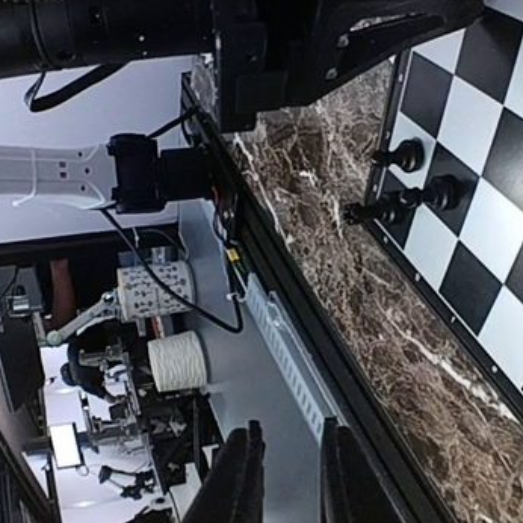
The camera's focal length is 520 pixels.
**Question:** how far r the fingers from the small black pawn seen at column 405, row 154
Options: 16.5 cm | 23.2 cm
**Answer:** 16.5 cm

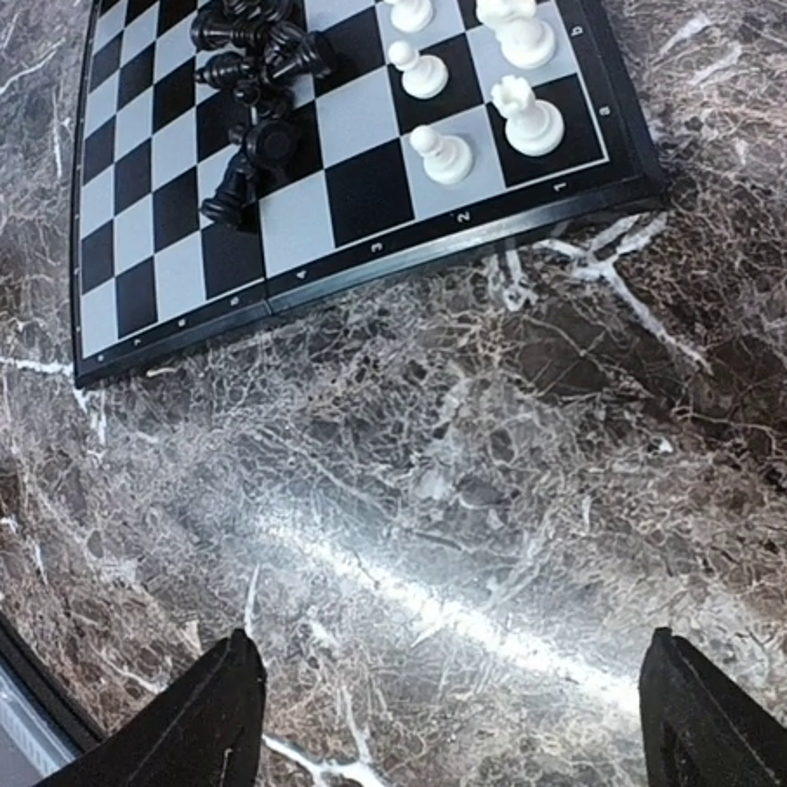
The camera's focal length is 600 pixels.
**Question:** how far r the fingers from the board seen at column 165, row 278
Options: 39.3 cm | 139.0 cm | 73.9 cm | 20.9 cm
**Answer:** 20.9 cm

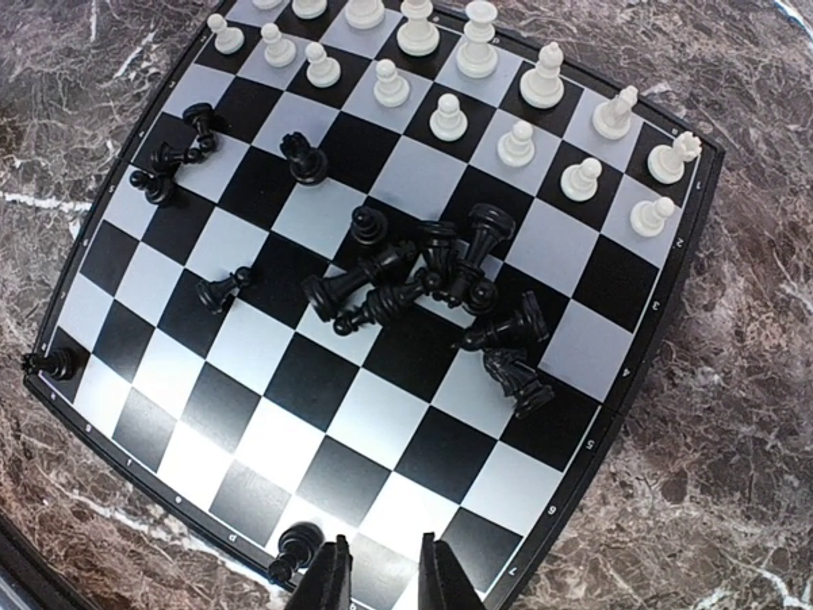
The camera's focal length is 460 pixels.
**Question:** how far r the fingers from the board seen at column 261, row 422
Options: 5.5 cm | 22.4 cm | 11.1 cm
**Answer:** 11.1 cm

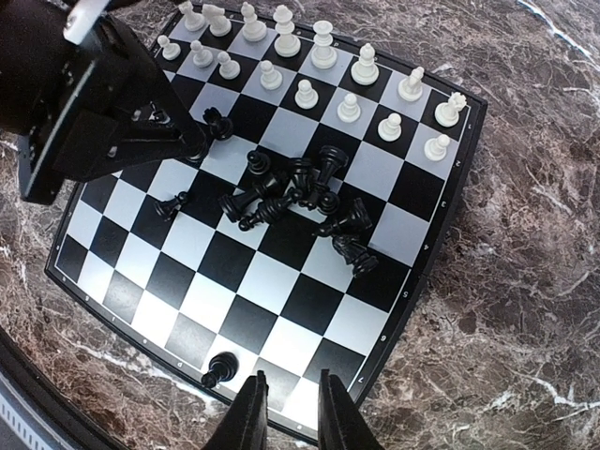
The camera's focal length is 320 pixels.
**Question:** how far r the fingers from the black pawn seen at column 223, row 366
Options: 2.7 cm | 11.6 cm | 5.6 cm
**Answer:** 11.6 cm

